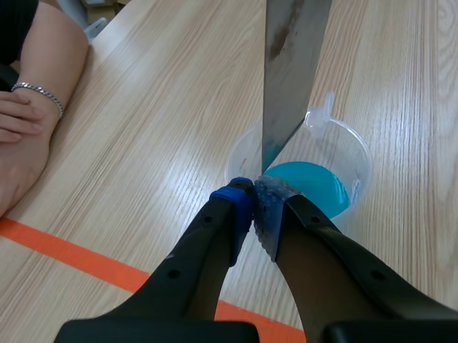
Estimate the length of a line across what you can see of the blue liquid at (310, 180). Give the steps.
Physical size ~ 6.4 cm
Edge pixels: (284, 163), (348, 207)
Size in the image = sqrt((348 - 284)**2 + (207 - 163)**2) = 78 px
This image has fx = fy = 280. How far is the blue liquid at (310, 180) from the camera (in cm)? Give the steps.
Distance = focal length * physical size / size in the image = 280 * 6.4 / 78 = 23.0 cm
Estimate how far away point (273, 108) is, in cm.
11.3
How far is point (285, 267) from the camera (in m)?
0.10
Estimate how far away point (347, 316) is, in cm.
6.9
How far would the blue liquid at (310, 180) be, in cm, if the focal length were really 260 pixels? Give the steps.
Distance = focal length * physical size / size in the image = 260 * 6.4 / 78 = 21.3 cm
